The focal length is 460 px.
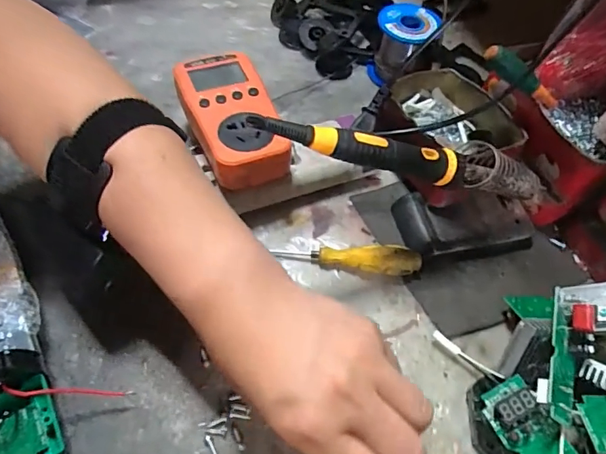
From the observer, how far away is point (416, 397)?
0.22 meters

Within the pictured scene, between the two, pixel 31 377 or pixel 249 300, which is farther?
pixel 31 377

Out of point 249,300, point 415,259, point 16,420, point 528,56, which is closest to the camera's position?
point 249,300

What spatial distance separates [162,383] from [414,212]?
23.5 cm

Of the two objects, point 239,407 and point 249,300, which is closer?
point 249,300

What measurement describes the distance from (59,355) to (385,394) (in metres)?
0.23

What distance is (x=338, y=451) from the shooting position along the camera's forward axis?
0.649 feet

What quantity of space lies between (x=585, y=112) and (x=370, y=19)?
0.816 ft

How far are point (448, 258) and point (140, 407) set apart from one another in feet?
0.82

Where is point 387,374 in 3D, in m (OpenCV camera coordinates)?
(0.039, 0.068, 0.214)

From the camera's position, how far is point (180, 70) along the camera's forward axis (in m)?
0.38

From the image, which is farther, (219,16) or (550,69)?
(219,16)

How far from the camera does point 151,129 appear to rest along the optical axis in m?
0.26

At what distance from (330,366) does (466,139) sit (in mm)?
294

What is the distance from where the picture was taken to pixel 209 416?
296 millimetres

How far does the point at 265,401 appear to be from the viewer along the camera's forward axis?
0.673ft

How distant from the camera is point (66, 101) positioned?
0.824 feet

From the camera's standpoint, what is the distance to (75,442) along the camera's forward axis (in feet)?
0.93

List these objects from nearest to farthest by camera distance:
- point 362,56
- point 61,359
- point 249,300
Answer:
point 249,300
point 61,359
point 362,56

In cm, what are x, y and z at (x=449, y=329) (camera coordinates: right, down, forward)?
(10.8, 7.5, 34.1)

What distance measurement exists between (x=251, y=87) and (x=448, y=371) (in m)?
0.27

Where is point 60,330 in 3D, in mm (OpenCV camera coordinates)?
(-167, 72, 318)

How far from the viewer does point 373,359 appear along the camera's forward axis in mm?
212
